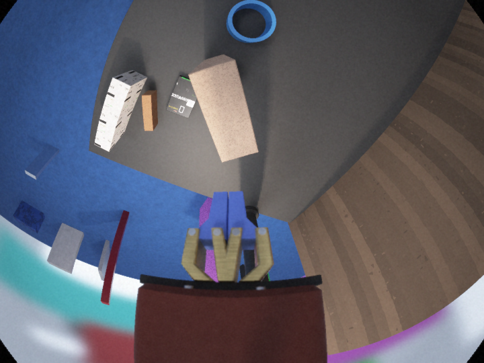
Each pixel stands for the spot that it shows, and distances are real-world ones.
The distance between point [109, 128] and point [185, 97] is 18.0 cm.
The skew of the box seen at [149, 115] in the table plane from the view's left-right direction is 80 deg.
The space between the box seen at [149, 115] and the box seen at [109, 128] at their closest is 1.6 cm.
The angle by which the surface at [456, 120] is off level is 90 deg.
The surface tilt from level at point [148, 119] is 1 deg.
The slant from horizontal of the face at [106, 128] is 0 deg.
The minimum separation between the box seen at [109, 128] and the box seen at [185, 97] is 7.2 cm.
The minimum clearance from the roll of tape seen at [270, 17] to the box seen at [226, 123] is 4.4 cm.
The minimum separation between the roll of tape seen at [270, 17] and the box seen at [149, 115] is 20.5 cm.
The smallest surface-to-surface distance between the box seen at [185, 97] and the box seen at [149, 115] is 2.4 cm.
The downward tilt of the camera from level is 48 deg.
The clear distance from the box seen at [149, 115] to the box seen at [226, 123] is 12.6 cm.
